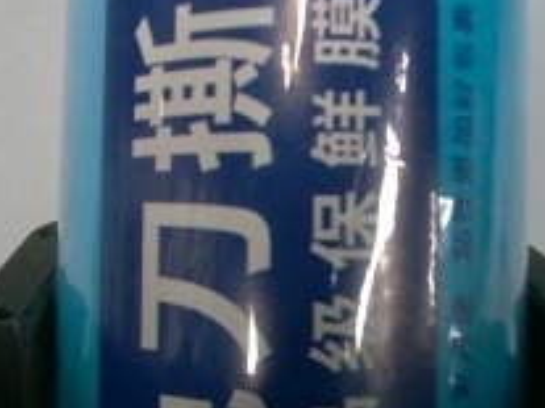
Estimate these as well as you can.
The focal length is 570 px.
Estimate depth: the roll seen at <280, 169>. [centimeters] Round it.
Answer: 5 cm
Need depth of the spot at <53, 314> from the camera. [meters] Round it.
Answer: 0.07 m
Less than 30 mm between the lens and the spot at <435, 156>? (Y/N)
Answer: N
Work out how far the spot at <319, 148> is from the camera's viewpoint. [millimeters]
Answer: 54 mm
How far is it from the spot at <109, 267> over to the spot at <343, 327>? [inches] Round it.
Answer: 1 in
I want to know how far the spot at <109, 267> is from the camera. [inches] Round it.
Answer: 2 in
